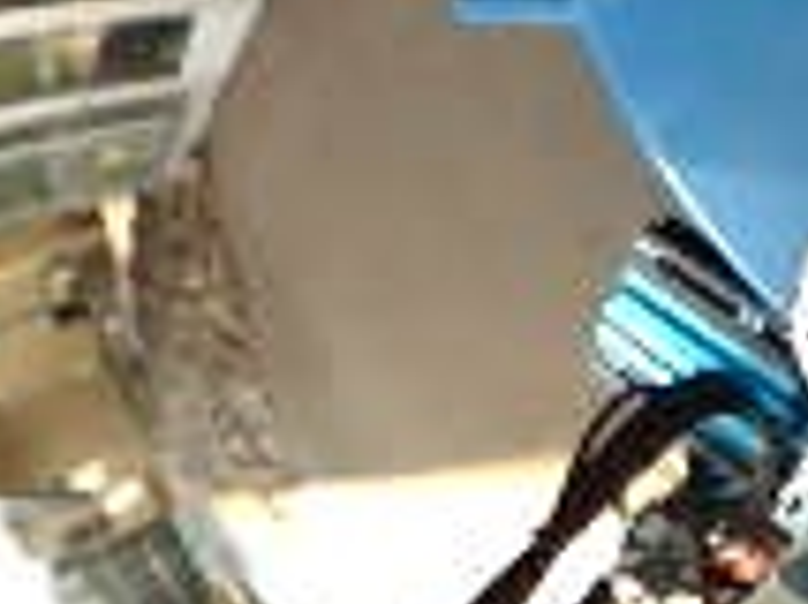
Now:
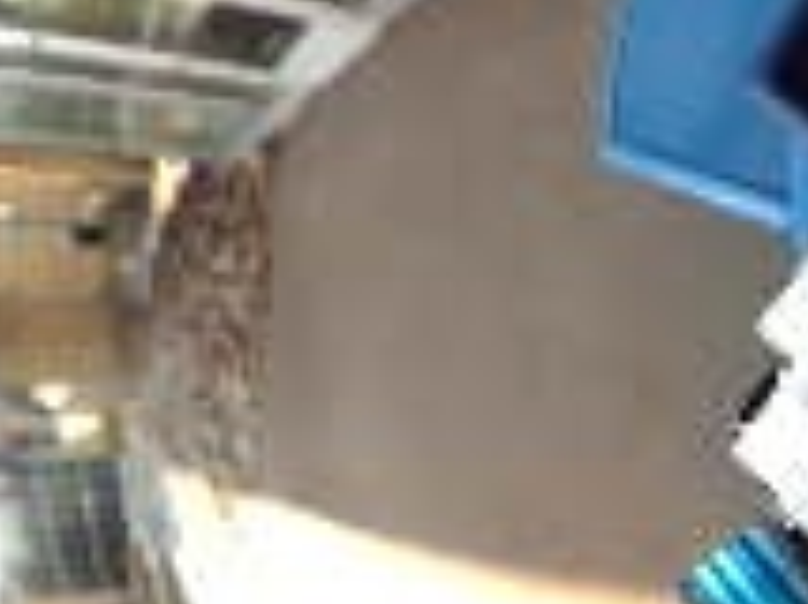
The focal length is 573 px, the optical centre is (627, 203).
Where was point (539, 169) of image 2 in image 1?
[441, 72]
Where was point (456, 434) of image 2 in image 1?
[444, 348]
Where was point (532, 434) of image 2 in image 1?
[507, 321]
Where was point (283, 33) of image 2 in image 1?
[175, 34]
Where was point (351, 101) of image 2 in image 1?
[257, 76]
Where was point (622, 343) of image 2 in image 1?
[559, 206]
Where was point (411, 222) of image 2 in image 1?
[345, 167]
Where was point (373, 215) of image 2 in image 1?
[310, 174]
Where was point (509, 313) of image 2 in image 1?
[454, 216]
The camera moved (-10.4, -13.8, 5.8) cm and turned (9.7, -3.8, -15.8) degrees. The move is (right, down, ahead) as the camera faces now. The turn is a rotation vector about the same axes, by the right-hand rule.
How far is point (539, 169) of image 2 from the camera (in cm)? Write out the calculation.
Same point in image 1: (441, 72)
Lens distortion: too large to triangulate
Depth by eye ≈ 172.4 cm
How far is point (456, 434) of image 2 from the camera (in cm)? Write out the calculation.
Same point in image 1: (444, 348)
Lens distortion: too large to triangulate
Depth by eye ≈ 190.6 cm
